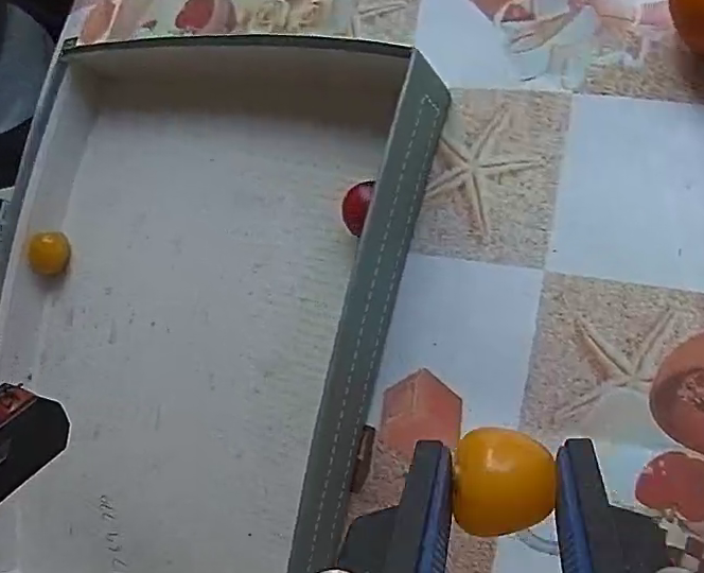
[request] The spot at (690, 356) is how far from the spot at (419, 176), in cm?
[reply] 10.7 centimetres
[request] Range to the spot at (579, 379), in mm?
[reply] 193 millimetres
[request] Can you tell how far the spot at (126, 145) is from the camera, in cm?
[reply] 30.7 centimetres
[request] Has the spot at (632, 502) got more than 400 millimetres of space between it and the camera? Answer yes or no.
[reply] no
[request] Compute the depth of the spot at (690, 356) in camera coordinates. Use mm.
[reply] 177 millimetres
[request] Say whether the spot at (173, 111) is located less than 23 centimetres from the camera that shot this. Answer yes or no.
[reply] no
